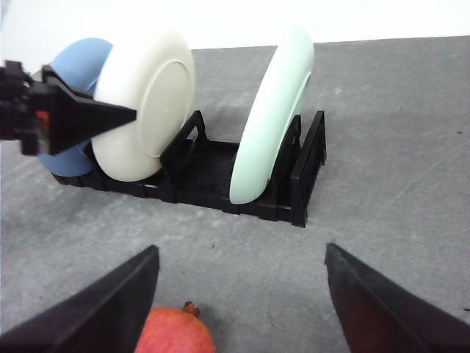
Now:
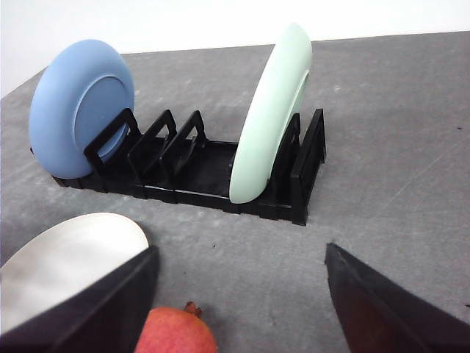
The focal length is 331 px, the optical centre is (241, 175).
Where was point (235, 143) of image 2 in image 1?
[235, 144]
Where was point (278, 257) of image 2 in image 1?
[277, 258]
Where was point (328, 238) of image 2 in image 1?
[327, 240]
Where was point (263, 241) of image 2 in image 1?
[262, 242]
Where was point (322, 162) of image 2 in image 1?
[322, 164]
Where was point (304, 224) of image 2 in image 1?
[303, 226]
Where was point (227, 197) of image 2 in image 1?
[227, 197]
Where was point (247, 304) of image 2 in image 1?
[246, 304]
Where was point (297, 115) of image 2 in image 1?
[298, 116]
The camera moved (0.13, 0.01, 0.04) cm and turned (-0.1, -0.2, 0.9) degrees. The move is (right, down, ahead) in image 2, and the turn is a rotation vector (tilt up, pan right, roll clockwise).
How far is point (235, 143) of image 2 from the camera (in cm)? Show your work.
Same point in image 1: (235, 144)
Lens distortion: small
Without the rotation = (235, 144) rotated by (0.1, 0.2, -0.9) degrees = (236, 144)
Shift in x = 236 − 235 = 1 px, too small to triangulate
Estimated depth ≈ 48.1 cm
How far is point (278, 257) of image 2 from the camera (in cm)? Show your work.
Same point in image 1: (277, 258)
Lens distortion: small
Without the rotation = (277, 258) rotated by (0.1, 0.2, -0.9) degrees = (279, 257)
Shift in x = 279 − 278 = 1 px, too small to triangulate
Estimated depth ≈ 35.2 cm
